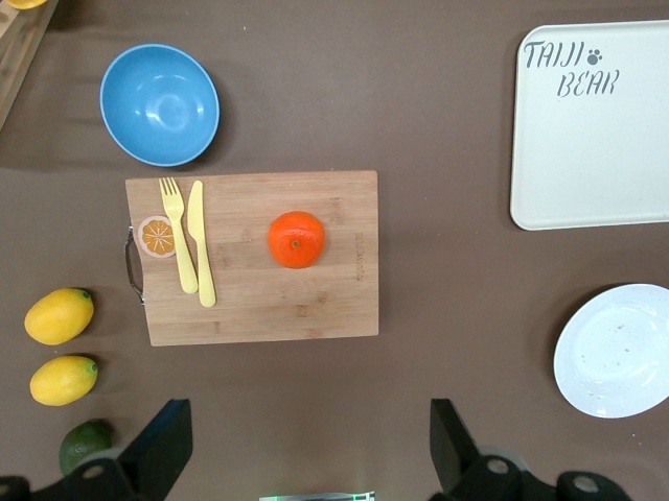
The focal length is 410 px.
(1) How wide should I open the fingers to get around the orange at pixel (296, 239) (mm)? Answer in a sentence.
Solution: The width across the orange at pixel (296, 239) works out to 70 millimetres.
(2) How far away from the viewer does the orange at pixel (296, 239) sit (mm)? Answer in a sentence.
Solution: The orange at pixel (296, 239) appears at a camera distance of 494 millimetres.
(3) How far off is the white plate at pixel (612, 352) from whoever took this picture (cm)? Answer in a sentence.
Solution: Measured from the camera, the white plate at pixel (612, 352) is 63 centimetres away.
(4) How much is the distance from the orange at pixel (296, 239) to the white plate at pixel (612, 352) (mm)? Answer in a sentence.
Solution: The segment joining the orange at pixel (296, 239) and the white plate at pixel (612, 352) has a length of 532 millimetres.
